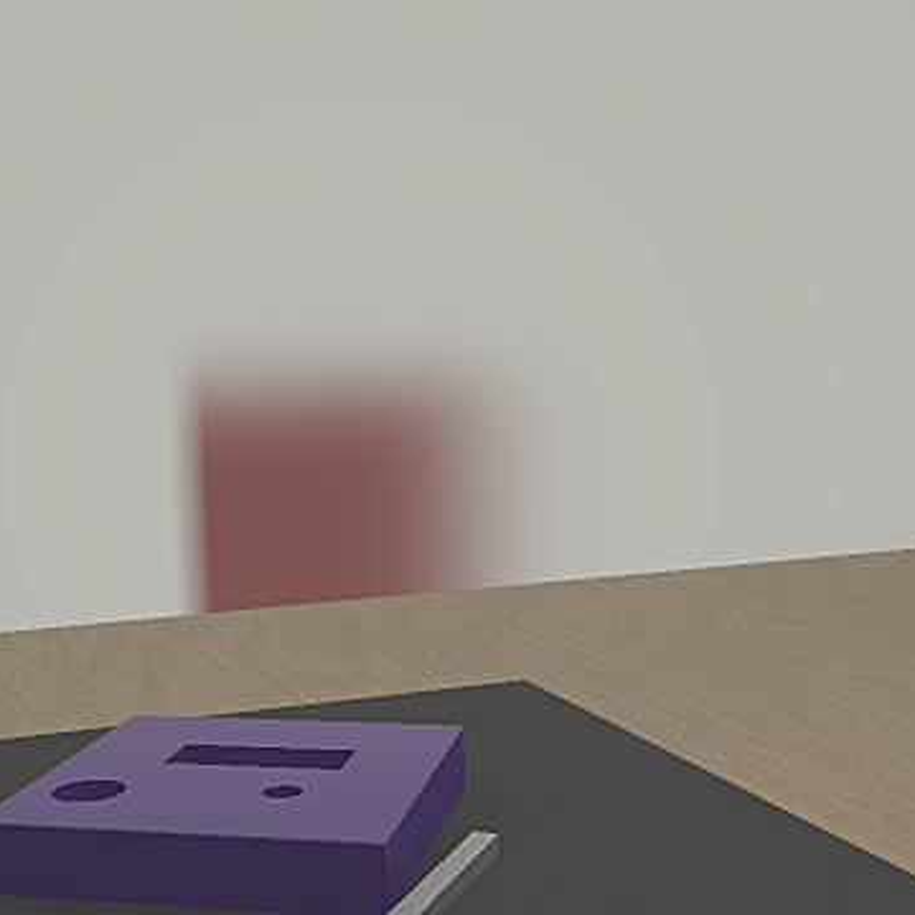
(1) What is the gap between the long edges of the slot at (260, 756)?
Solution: 2.6cm
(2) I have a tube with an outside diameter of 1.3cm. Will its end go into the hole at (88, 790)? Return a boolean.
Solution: true
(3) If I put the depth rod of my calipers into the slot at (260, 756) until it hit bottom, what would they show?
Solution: 0.7cm
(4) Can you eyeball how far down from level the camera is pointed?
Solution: 5°
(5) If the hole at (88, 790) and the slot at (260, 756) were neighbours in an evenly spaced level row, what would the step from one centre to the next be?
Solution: 6.9cm
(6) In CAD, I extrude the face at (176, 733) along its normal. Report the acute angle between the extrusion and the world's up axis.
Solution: 1°
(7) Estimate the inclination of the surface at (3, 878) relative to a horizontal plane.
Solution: 90°
